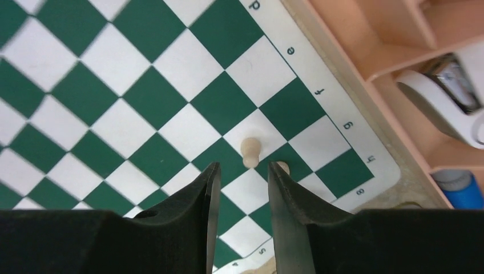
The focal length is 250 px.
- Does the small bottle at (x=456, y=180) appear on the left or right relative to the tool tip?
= right
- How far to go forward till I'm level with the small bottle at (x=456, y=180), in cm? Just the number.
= 0.6
